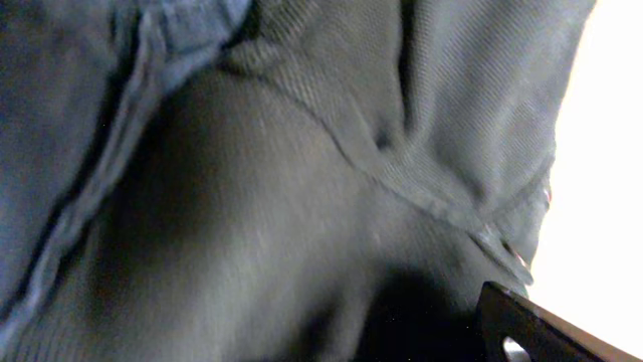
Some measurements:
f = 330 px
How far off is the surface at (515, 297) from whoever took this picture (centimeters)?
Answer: 8.1
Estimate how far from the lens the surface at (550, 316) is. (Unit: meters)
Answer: 0.071
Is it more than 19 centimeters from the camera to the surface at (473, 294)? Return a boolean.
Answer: false
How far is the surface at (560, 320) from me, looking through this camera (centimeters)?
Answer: 6.9
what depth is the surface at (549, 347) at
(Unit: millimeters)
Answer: 66
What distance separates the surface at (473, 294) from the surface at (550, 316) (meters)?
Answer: 0.037
